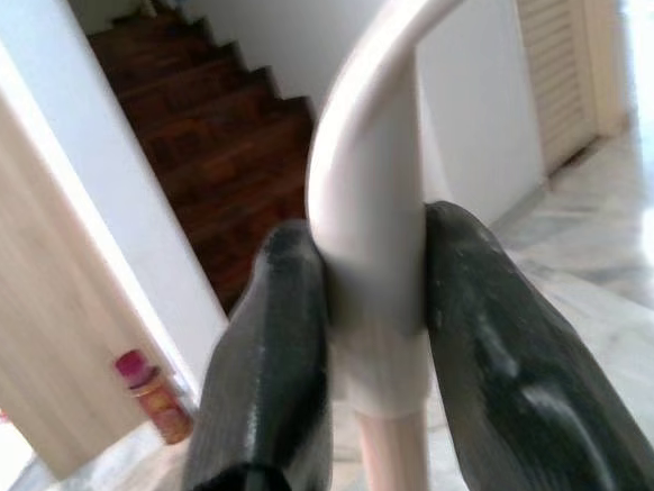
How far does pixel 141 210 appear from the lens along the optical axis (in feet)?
3.074

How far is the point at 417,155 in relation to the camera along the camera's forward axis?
3.01 inches

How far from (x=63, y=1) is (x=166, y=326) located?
2.240 ft

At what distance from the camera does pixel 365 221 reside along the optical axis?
0.075 metres

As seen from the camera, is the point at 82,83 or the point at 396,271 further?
the point at 82,83

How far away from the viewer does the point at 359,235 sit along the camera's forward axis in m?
0.076

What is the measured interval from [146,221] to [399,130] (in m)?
0.960

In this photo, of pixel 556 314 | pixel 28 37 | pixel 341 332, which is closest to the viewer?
pixel 556 314

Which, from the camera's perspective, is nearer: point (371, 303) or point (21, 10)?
point (371, 303)

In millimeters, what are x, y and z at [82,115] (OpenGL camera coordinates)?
(-480, 256, -876)

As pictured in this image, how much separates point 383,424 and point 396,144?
0.064 m

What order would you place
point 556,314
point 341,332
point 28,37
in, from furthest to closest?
point 28,37
point 341,332
point 556,314

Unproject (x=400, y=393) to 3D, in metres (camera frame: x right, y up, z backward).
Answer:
(0.015, -0.031, -0.095)

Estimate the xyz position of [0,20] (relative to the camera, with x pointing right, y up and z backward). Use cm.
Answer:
(-60.2, 41.4, -82.1)

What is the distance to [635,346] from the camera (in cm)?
104.8

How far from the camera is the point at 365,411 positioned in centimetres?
10.2

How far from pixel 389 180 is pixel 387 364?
0.038 m

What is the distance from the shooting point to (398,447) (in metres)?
0.108

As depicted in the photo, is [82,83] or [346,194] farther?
[82,83]

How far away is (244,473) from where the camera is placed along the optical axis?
7.4 centimetres

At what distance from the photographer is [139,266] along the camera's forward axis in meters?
0.956

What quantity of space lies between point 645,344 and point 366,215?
1224 mm
